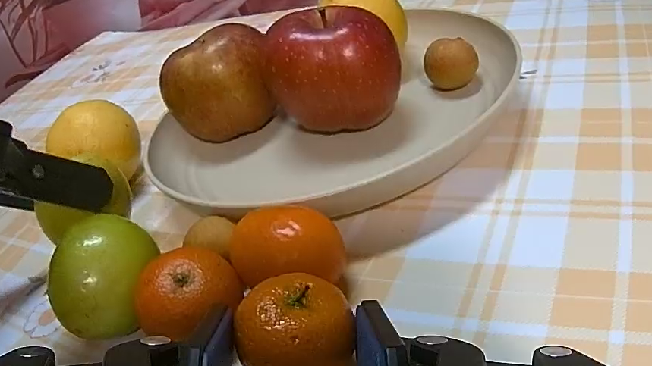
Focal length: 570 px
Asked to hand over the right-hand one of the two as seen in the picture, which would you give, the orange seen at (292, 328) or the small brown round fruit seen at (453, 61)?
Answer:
The small brown round fruit.
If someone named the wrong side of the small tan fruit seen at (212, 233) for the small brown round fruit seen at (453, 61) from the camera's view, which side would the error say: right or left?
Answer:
Left.
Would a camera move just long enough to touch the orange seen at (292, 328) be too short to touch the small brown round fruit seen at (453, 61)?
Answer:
Yes.
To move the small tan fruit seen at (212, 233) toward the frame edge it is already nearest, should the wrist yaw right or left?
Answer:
Right.
